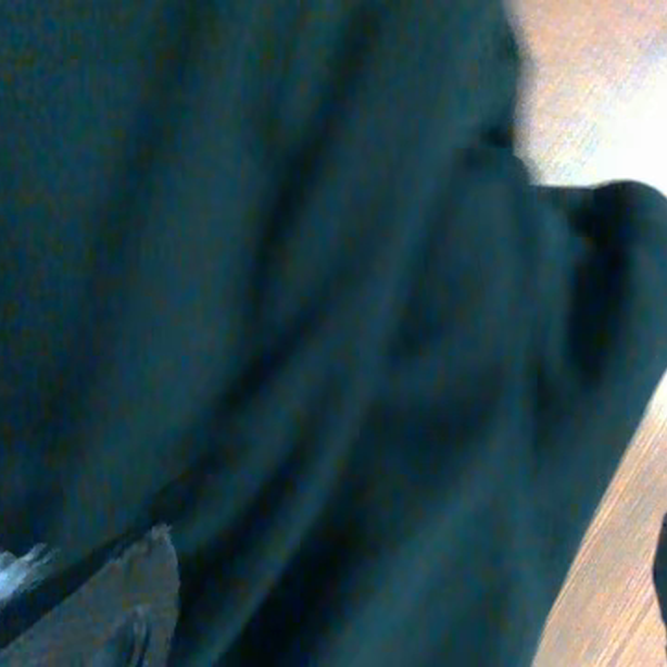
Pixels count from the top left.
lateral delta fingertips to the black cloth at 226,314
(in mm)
left 62 millimetres
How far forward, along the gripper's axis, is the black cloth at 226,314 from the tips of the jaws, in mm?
about 106 millimetres
